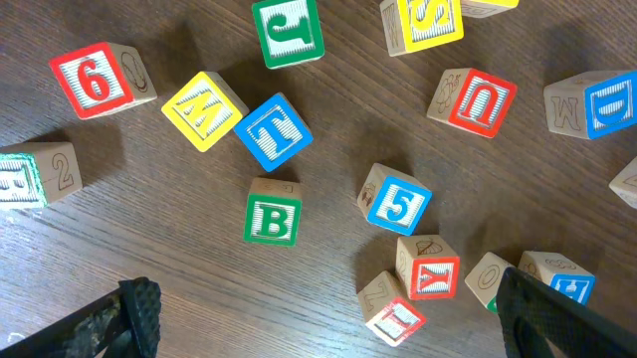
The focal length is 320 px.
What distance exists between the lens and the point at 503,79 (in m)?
0.199

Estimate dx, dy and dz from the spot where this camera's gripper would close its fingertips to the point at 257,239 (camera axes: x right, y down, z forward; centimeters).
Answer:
(-3.4, 0.1, 9.1)

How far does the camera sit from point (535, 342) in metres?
0.074

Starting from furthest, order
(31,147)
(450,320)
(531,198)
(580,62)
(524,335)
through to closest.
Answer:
(450,320) > (531,198) > (580,62) > (31,147) > (524,335)

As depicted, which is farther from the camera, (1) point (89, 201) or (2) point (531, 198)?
(2) point (531, 198)

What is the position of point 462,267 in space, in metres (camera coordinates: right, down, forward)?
(0.106, 0.065, 0.238)

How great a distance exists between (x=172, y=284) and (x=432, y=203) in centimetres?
18.9

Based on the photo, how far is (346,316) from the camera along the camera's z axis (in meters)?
0.244

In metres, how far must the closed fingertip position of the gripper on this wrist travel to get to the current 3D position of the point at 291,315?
0.161

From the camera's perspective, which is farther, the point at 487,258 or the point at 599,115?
the point at 487,258

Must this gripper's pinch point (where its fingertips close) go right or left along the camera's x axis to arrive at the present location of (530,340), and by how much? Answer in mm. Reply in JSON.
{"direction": "right", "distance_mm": 51}

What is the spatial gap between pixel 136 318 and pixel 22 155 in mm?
145

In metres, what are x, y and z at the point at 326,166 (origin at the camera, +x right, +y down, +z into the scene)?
(0.005, -0.008, 0.208)

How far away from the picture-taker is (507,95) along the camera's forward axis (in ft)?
0.561

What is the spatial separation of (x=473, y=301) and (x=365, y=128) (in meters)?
0.161

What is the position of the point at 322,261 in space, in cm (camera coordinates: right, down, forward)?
(0.3, 5.7, 22.8)

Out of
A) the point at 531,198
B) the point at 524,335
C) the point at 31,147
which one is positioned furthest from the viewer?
the point at 531,198

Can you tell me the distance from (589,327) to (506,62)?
0.181m

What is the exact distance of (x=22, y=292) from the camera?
220 mm

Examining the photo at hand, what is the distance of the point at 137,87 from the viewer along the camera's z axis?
6.59 inches

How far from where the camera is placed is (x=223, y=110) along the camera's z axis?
0.537 feet

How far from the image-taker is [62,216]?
0.675 feet

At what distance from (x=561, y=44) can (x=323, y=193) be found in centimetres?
17.2

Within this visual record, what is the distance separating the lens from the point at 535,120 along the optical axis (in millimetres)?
208

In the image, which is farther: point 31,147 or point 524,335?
point 31,147

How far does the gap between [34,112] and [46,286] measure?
0.393 ft

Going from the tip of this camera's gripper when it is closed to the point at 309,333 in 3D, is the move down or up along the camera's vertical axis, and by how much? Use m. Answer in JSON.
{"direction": "down", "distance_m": 0.084}
